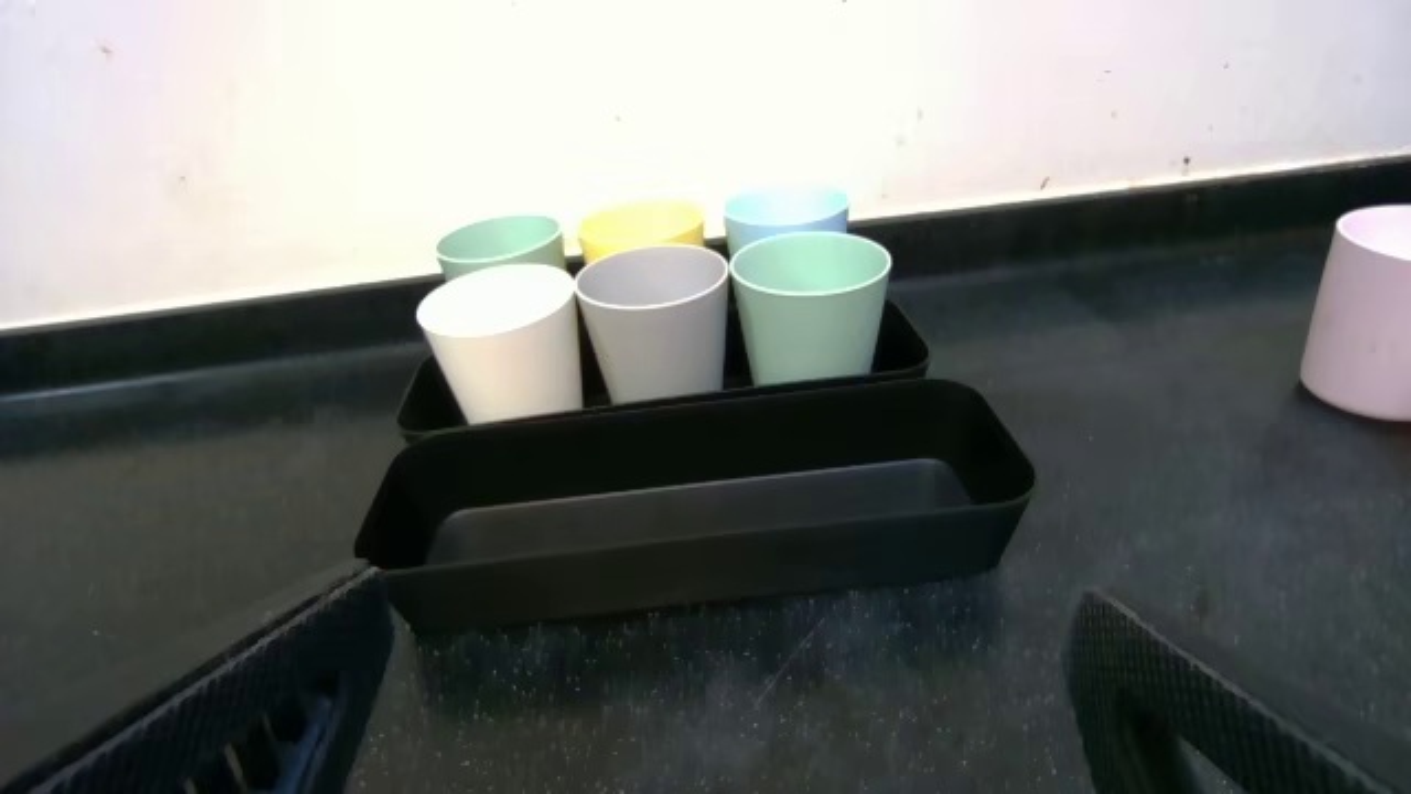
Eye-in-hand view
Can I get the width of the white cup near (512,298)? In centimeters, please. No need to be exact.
6

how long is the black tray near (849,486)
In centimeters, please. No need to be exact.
25

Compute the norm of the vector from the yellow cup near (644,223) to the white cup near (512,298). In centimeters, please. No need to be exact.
10

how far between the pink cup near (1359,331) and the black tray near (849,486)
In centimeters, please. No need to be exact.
24

